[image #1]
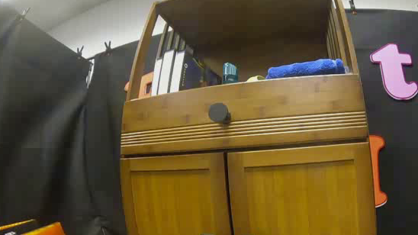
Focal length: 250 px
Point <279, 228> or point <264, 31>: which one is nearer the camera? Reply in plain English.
Point <279, 228> is closer.
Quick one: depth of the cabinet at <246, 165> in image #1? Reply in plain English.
About 18.6 inches.
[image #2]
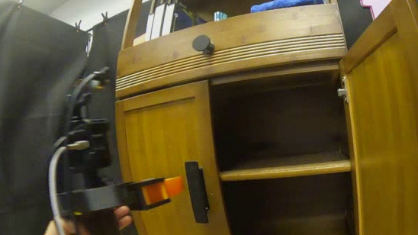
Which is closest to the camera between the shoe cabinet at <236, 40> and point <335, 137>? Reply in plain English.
The shoe cabinet at <236, 40> is in front.
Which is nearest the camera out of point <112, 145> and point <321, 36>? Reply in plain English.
It looks like point <321, 36> is nearer.
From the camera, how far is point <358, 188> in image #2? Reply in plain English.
Roughly 14.7 inches.
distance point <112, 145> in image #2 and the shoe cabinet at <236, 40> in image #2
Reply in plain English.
~39.7 inches
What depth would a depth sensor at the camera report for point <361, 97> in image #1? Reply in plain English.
16.7 inches from the camera.
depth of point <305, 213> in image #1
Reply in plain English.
I'd say 15.9 inches.
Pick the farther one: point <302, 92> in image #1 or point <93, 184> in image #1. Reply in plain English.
Point <93, 184> in image #1 sits farther back.
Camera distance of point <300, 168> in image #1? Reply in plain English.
16.9 inches, roughly.
